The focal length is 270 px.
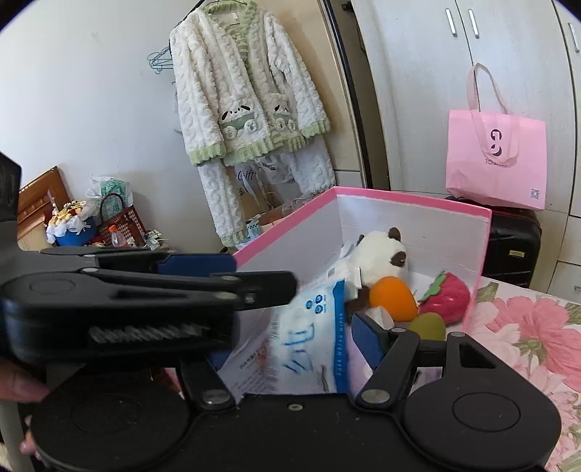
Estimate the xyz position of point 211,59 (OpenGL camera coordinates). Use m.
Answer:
(-0.273, 0.658, -0.689)

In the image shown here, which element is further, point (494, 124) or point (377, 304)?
point (494, 124)

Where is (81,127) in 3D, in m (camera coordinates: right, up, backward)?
(-1.026, 0.630, -0.888)

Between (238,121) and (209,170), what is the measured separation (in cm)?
19.7

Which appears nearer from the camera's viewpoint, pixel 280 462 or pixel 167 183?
pixel 280 462

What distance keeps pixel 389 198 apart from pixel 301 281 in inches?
5.78

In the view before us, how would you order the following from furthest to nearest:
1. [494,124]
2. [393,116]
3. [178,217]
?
[178,217] → [393,116] → [494,124]

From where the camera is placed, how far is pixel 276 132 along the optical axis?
2.935ft

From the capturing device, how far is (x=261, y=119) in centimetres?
83.5

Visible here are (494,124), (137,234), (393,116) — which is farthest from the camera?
(137,234)

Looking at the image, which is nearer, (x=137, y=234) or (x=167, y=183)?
(x=137, y=234)

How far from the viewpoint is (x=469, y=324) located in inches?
9.52

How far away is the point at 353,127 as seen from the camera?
1.01 m

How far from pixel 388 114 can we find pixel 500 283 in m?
0.73

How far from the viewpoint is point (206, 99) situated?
0.72 metres

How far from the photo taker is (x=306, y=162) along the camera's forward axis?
1120 mm

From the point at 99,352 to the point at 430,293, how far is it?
27.2 centimetres

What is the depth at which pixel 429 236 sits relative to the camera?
0.931 feet

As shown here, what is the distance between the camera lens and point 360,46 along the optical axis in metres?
0.85

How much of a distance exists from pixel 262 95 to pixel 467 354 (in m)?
0.99

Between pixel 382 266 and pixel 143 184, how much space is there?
4.384ft

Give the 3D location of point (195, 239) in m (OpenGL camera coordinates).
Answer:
(-0.567, 0.104, -1.483)

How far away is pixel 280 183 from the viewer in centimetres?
142.0
